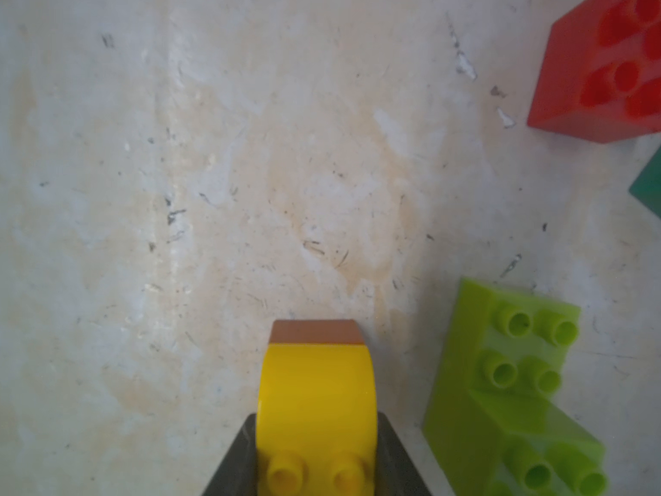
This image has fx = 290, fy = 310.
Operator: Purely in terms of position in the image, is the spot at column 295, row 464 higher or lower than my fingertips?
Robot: In the image, the spot at column 295, row 464 appears lower than the fingertips.
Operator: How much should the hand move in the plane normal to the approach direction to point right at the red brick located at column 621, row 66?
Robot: You'd move 83 millimeters to the right and 96 millimeters up.
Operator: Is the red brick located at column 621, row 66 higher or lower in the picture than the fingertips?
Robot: The red brick located at column 621, row 66 is higher in the picture.
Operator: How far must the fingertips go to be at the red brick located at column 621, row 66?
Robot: My estimate: 130 millimeters.
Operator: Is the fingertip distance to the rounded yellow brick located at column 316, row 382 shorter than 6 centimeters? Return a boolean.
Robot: true
